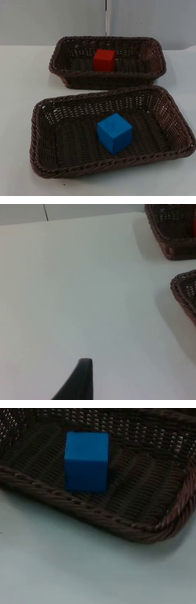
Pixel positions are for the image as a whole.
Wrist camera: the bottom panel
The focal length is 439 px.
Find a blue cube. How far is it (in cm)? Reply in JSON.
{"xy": [87, 461], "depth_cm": 49.0}
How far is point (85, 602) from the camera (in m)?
0.442
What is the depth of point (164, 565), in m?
0.465
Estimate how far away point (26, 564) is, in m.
0.477
